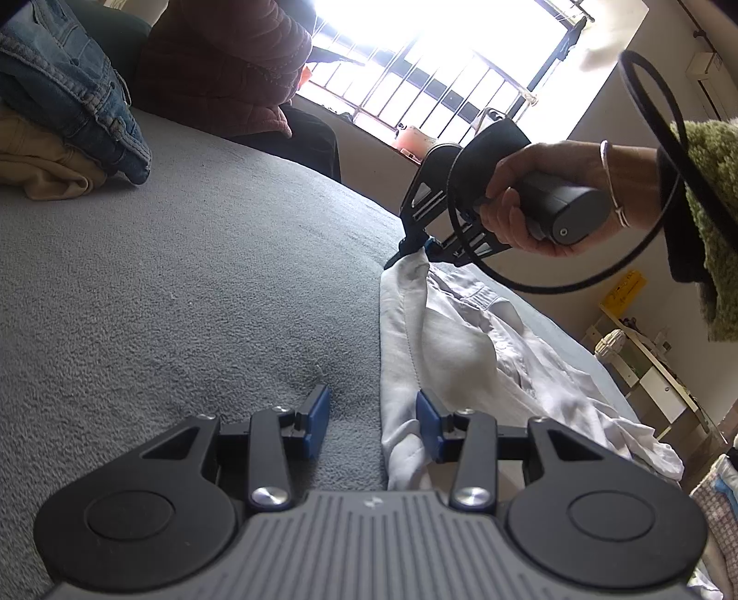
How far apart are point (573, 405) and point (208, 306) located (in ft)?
1.212

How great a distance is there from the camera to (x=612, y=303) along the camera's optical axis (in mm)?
1484

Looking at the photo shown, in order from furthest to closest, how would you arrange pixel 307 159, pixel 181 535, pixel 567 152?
pixel 307 159
pixel 567 152
pixel 181 535

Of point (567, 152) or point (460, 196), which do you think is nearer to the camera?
point (567, 152)

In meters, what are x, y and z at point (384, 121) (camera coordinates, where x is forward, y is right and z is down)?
(1.954, 0.085, -1.248)

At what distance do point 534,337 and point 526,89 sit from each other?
7.075 ft

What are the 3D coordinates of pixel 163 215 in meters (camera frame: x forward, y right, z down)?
(0.197, -0.142, -0.068)

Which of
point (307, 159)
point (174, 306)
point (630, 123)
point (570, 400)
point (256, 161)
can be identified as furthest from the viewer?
point (630, 123)

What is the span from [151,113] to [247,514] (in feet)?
2.227

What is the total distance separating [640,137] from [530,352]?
68.69 inches

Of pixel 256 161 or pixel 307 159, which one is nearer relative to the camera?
pixel 256 161

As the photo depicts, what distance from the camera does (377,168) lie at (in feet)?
4.530

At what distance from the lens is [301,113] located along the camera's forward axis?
778 millimetres

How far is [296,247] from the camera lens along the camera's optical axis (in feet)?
0.903

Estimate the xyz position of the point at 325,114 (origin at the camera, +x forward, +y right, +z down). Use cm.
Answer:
(128.7, -19.5, -86.4)

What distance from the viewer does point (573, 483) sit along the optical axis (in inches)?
2.23

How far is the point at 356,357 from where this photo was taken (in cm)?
19.7

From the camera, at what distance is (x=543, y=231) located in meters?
0.215

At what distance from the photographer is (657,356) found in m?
1.159

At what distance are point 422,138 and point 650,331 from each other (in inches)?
66.68

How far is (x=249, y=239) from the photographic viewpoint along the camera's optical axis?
23.9cm

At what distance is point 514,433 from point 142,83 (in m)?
0.737

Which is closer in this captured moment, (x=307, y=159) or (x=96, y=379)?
(x=96, y=379)
